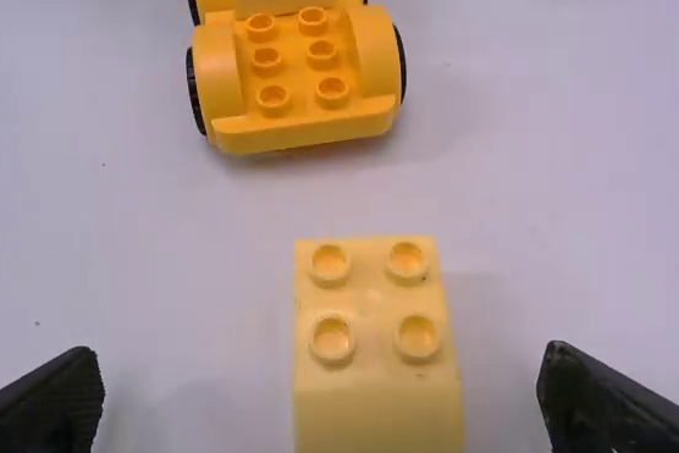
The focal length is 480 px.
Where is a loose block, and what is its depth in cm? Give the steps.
Location: (376, 388)
Edges: (294, 360), (456, 360)
Size in pixels = 456 - 294 = 162 px
True size ≈ 3.0 cm
Distance from the camera = focal length * true size / size in pixels = 480 * 3.0 / 162 = 8.9 cm
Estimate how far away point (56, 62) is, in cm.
17.8
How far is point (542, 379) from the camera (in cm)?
9.3
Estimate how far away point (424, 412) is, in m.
0.085
